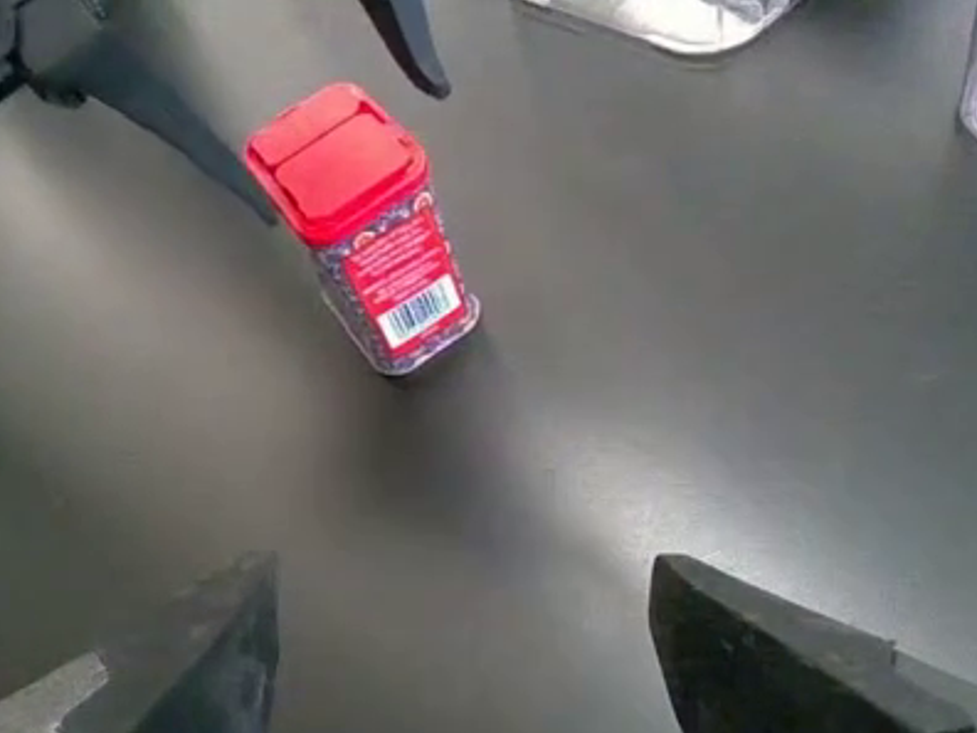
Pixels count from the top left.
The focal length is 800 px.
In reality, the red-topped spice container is 4.4 centimetres wide.
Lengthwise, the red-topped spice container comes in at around 10.1 centimetres.
